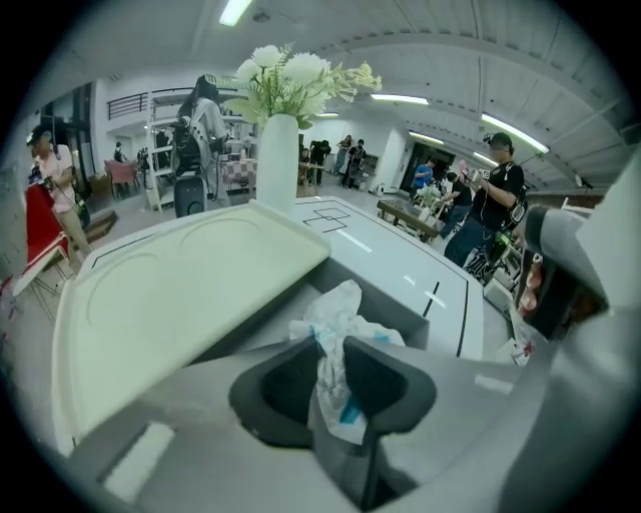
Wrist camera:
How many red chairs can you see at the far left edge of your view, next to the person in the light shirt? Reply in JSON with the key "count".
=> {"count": 1}
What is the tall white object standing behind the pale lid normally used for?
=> It is a vase, normally used for holding flowers.
I'm trying to figure out if the surface at (316, 225) or the crumpled white-and-blue packet at pixel (336, 309) is closer to the camera. Which? Use a full sentence.
=> The crumpled white-and-blue packet at pixel (336, 309) is closer to the camera.
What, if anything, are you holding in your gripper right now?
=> I'm holding a crumpled white plastic-looking item with blue patches between my jaws.
camera to the grey box at pixel (386, 307) distance pls
In inches, please. No need to be exact. Tell me briefly.
=> Roughly 5 inches.
